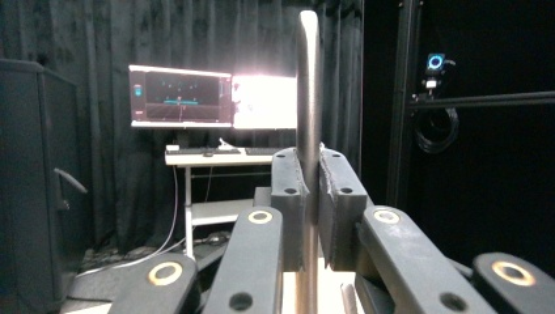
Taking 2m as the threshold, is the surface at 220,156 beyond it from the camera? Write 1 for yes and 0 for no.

0

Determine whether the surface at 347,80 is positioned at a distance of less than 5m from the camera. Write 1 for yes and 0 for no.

1

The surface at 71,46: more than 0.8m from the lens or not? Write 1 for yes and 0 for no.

1

